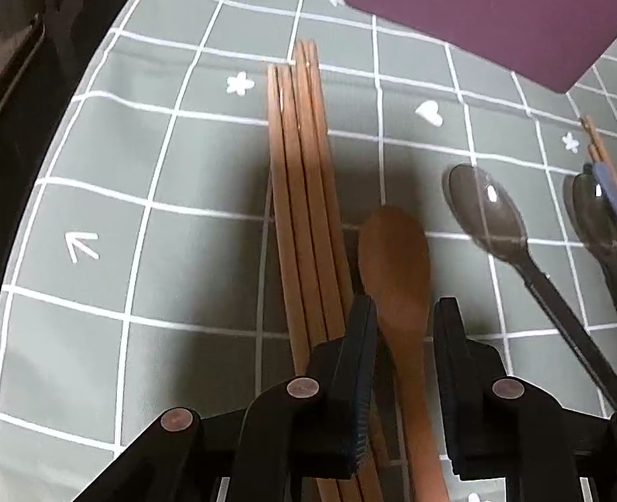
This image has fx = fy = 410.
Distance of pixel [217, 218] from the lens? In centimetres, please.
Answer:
16.2
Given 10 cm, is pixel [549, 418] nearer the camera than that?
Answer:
Yes
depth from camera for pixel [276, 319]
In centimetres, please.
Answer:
14.9
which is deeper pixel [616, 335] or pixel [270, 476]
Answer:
pixel [616, 335]
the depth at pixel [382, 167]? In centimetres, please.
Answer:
18.3
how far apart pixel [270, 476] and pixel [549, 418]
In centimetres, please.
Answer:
5.0
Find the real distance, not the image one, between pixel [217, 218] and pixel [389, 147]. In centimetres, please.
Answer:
8.7
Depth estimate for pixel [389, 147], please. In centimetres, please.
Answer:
18.9
